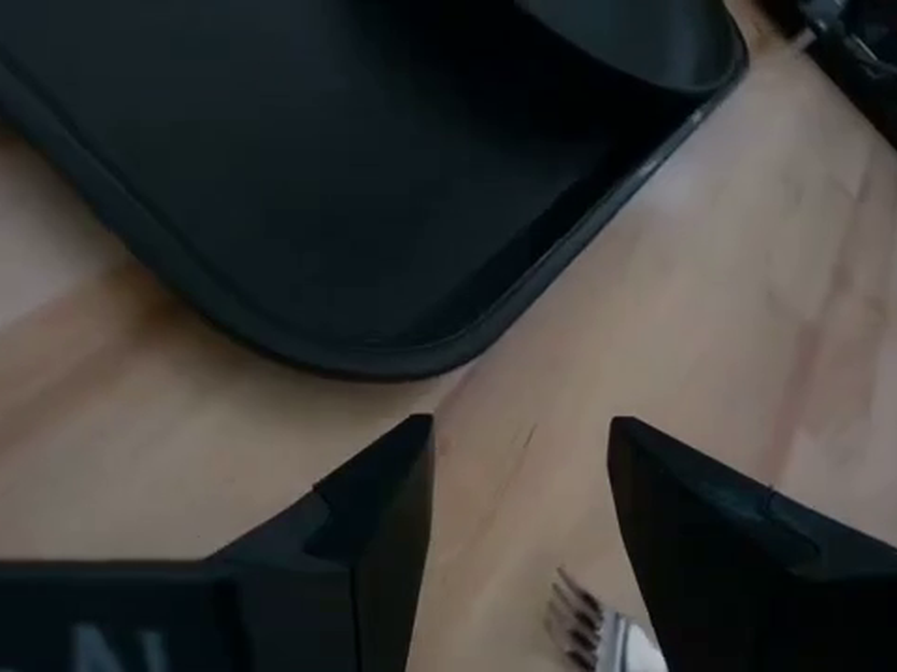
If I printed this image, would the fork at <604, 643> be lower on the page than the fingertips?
Yes.
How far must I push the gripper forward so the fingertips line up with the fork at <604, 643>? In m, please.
Estimated 0.065m.
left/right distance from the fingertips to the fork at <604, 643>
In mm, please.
35mm right to line up with the fork at <604, 643>.
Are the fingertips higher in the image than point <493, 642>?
Yes.
